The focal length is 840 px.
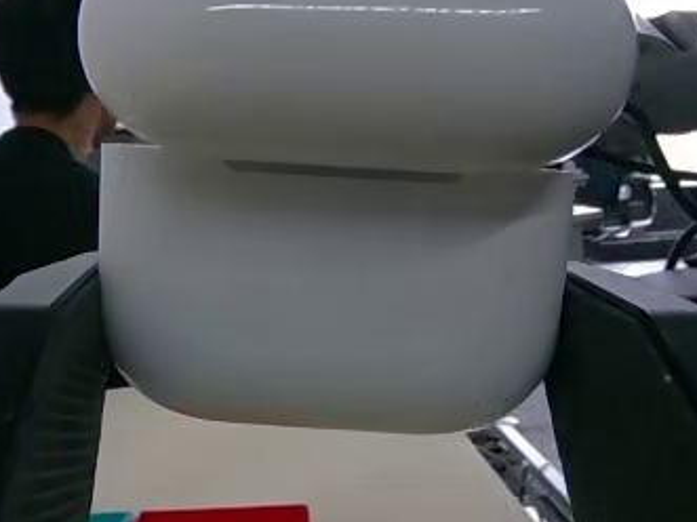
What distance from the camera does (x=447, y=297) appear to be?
0.286ft

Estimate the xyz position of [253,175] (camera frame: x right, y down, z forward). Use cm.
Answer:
(-1.0, -0.9, 8.4)

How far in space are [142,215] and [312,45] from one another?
27mm

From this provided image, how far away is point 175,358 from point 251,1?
0.039 m

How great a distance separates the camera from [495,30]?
0.236 ft

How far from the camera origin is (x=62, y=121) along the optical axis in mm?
1006

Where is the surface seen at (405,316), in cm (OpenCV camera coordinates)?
(0.6, 0.6, 8.8)

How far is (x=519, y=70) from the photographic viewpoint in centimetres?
7.3

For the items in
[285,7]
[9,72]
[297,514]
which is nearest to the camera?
[285,7]

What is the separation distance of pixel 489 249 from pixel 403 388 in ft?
0.056

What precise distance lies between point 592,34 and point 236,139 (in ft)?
0.107

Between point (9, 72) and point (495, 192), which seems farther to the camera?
point (9, 72)

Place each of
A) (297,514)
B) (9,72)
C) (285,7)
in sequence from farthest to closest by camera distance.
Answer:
(9,72) > (297,514) > (285,7)

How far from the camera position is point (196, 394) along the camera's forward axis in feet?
0.297

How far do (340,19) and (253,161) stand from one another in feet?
0.059

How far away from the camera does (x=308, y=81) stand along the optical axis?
0.238 ft

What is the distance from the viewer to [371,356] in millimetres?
89

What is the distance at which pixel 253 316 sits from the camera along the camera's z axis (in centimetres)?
8.8

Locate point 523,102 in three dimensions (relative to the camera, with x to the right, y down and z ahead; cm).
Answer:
(1.5, -1.4, 7.4)

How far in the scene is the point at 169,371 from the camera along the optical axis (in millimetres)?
89

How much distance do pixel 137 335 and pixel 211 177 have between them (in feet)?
0.063

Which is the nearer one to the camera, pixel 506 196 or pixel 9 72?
pixel 506 196
